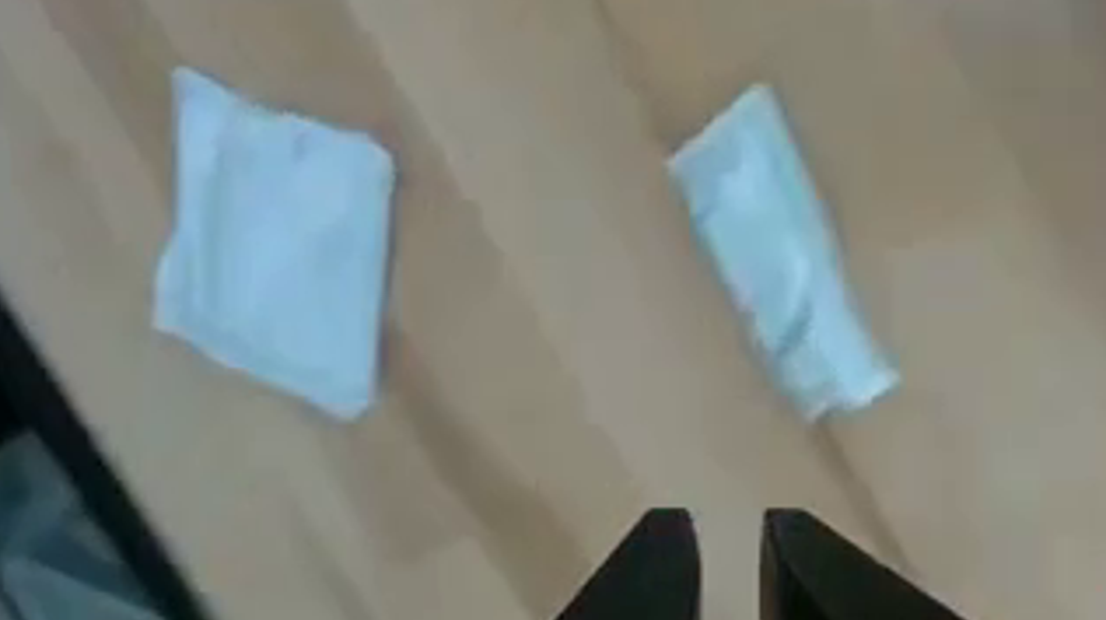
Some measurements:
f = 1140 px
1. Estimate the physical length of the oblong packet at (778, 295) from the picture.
5cm
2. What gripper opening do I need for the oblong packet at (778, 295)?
2cm
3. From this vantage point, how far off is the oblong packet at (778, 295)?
19cm
